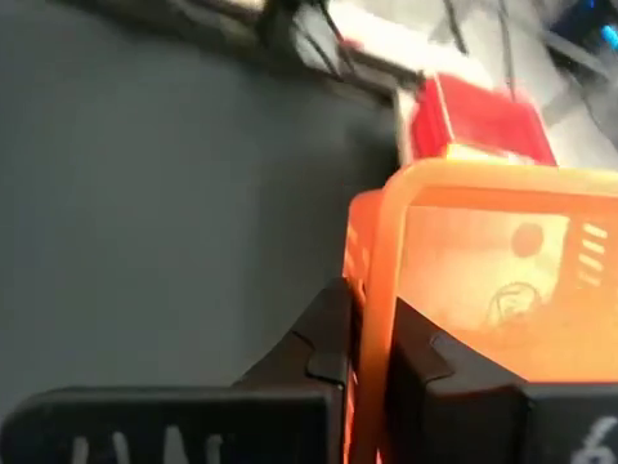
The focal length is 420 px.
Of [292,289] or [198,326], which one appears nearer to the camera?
[198,326]

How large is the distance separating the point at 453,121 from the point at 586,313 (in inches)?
12.87

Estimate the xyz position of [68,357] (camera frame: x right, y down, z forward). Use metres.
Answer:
(-0.159, 0.083, 0.282)

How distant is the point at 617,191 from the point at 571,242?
77 mm

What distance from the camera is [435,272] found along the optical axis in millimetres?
144

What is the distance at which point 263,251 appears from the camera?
0.378m

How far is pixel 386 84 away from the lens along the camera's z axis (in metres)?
0.545

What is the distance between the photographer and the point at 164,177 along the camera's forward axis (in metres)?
0.372

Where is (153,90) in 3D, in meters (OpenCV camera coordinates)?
(-0.149, -0.136, 0.410)

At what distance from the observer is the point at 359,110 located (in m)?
0.524

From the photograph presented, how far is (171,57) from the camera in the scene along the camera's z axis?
17.23 inches

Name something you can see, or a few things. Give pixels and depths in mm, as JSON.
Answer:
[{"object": "thin orange wall", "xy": [516, 284], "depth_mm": 150}]

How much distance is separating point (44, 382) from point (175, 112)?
25.4 cm

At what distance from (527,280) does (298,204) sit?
0.285 meters

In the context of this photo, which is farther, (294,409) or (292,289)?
(292,289)

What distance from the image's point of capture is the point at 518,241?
0.486 ft

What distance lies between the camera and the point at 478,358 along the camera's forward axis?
0.066m

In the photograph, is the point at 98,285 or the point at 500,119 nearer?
the point at 98,285
